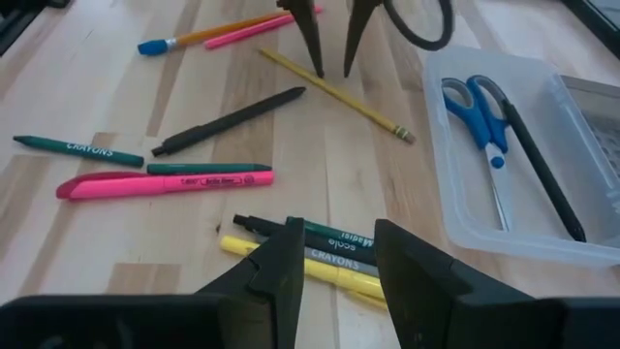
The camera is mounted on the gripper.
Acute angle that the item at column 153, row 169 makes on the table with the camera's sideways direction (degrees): 8
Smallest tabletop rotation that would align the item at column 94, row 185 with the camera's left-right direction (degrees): 10
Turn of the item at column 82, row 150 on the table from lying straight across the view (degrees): 7
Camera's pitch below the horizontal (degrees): 54
